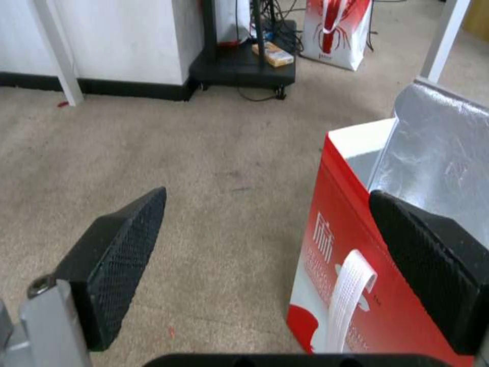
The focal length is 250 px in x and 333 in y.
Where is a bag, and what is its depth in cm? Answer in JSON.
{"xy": [335, 33], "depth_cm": 109.7}
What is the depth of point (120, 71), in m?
0.93
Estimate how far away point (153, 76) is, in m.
0.92
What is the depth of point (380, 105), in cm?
93.9
